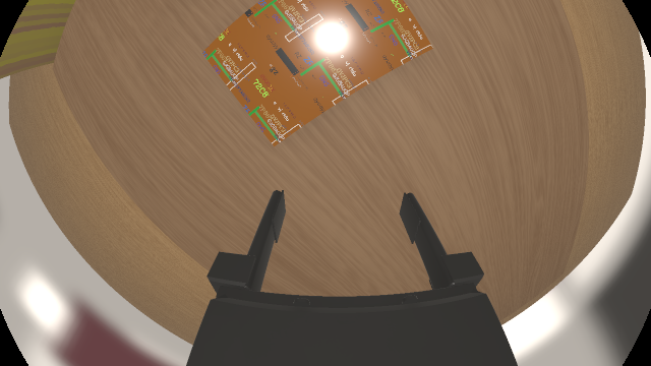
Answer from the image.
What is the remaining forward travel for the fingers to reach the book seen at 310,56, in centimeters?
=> 10.8 centimeters from the fingertips.
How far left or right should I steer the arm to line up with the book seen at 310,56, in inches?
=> Probably 1.0 inches to the left.
